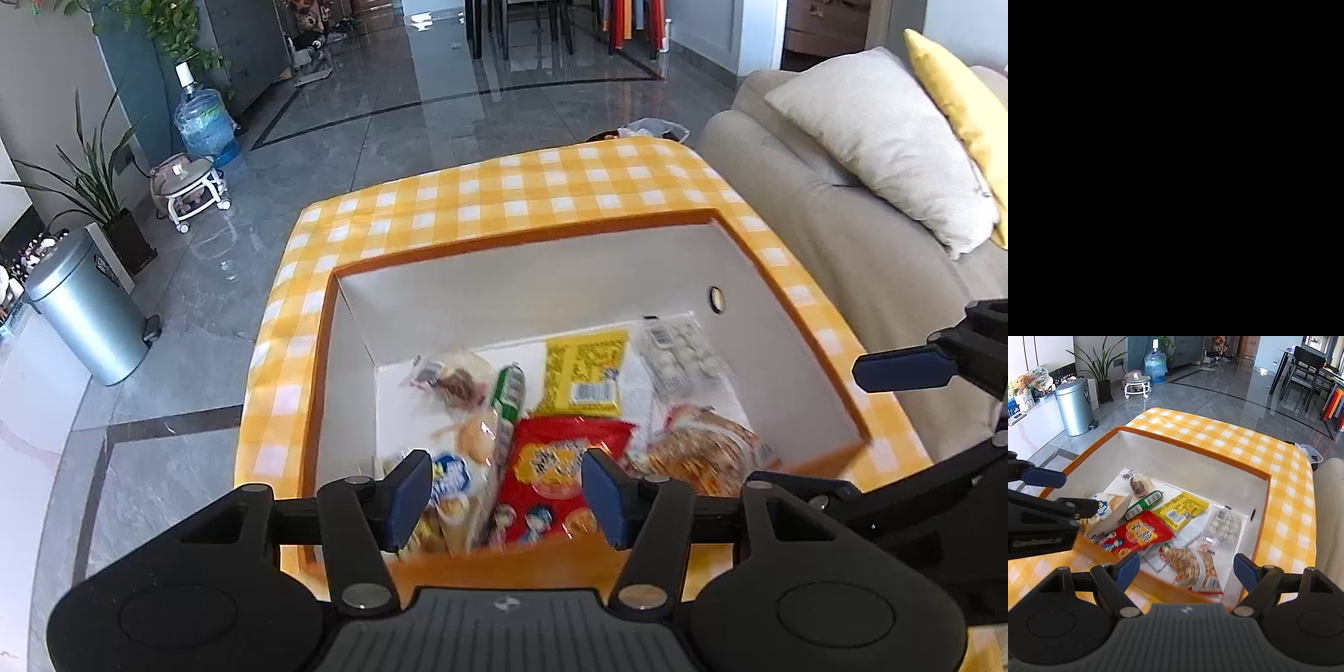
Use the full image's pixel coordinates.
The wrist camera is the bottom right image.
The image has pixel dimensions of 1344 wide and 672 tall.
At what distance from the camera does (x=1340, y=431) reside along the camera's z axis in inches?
67.08

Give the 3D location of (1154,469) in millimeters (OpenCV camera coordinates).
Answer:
(-43, -68, 379)

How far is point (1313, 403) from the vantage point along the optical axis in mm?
2276

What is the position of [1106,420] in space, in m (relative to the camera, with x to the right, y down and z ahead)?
(-0.550, -0.656, 1.357)

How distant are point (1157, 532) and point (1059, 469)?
3.338 feet

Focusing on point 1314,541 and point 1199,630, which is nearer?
point 1199,630

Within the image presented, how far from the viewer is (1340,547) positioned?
1.215 feet

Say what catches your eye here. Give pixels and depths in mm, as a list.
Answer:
- checked cloth [1242, 439]: 520 mm

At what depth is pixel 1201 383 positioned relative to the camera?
2.064m

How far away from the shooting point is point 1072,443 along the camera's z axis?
116.9 centimetres

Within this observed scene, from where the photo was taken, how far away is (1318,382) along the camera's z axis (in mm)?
1957

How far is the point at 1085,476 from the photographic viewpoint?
0.309 meters

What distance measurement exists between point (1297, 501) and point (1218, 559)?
0.807ft

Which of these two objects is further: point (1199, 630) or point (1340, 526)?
point (1340, 526)

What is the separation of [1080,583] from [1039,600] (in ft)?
0.086

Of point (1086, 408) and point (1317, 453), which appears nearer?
point (1317, 453)

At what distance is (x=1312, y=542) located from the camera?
31.9 cm

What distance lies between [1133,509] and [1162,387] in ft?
6.755
